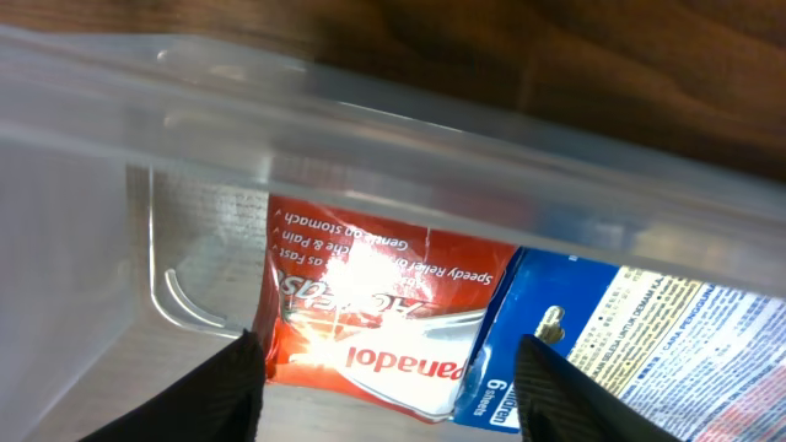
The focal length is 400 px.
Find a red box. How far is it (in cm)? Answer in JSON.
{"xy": [370, 321], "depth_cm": 11.0}
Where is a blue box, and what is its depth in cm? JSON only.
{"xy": [639, 344], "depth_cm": 13.5}
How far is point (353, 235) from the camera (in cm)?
9.9
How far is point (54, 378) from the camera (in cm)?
17.1
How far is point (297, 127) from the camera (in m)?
0.12
